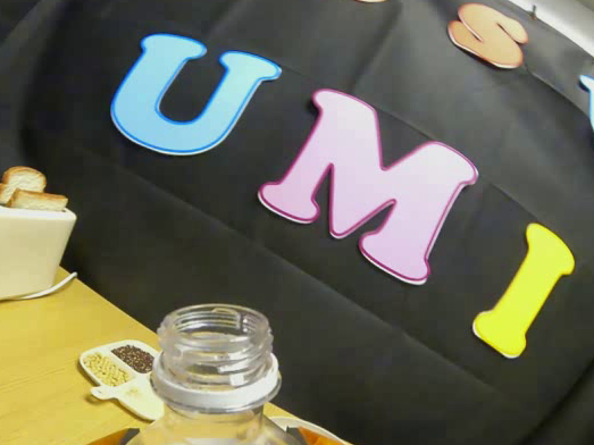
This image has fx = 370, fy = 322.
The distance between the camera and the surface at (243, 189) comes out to 66.7 cm.
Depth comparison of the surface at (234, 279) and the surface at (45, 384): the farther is the surface at (234, 279).
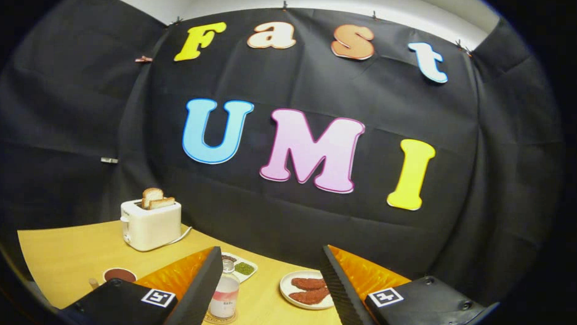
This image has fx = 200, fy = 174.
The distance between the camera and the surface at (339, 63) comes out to 72.5 cm.
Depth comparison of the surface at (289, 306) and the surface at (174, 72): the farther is the surface at (174, 72).
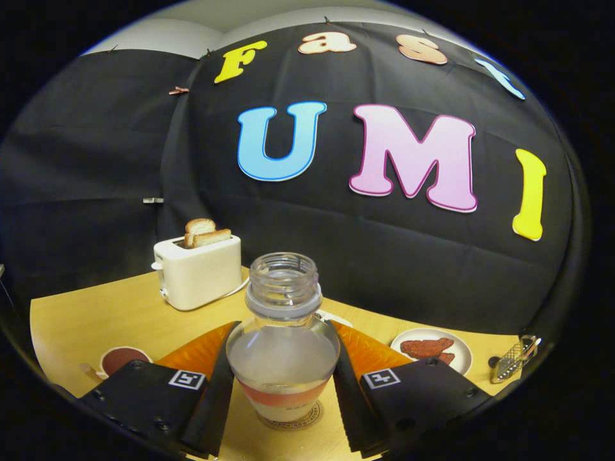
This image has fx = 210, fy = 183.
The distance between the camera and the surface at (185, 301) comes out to 38.2 cm.
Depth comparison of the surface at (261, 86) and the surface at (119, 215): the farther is the surface at (119, 215).
